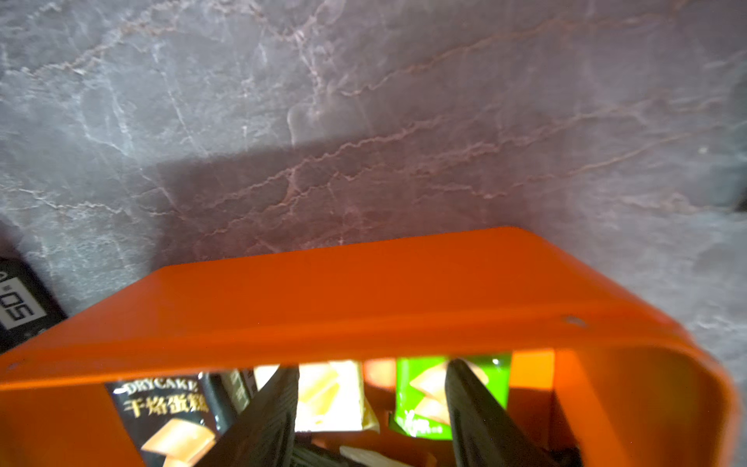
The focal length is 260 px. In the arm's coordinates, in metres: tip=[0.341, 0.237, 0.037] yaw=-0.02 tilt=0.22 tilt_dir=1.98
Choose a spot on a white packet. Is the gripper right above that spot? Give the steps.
White packet: at (327, 396)
Going straight down, the gripper lands at: (375, 332)
Offset right in the image: about -0.018 m
Offset up in the image: about -0.017 m
Image right, in the arm's axes = (cos(yaw), sin(yaw)) = (cos(-0.02), sin(-0.02)) = (1.000, -0.020)
Image up, in the arm's axes = (-sin(yaw), cos(yaw)) = (0.020, 1.000)
Move = offset right * image right + offset up * image up = -0.018 * (1.000, -0.020) + (-0.017) * (0.020, 1.000) = (-0.018, -0.017) m
Target = tip + move = (0.341, 0.237) + (-0.018, -0.017) = (0.323, 0.220) m
Distance to move = sqrt((-0.018)^2 + (-0.017)^2) = 0.025 m
Lined up (within 0.02 m)? 0.025 >= 0.02, so no
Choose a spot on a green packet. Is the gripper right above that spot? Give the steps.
Green packet: at (424, 392)
Going straight down, the gripper lands at: (375, 332)
Offset right in the image: about 0.022 m
Offset up in the image: about -0.017 m
Image right, in the arm's axes = (cos(yaw), sin(yaw)) = (cos(-0.02), sin(-0.02)) = (1.000, -0.020)
Image up, in the arm's axes = (-sin(yaw), cos(yaw)) = (0.020, 1.000)
Move = offset right * image right + offset up * image up = 0.022 * (1.000, -0.020) + (-0.017) * (0.020, 1.000) = (0.022, -0.017) m
Target = tip + move = (0.341, 0.237) + (0.022, -0.017) = (0.363, 0.220) m
Distance to move = sqrt(0.022^2 + (-0.017)^2) = 0.028 m
Lined up (within 0.02 m)? 0.028 >= 0.02, so no
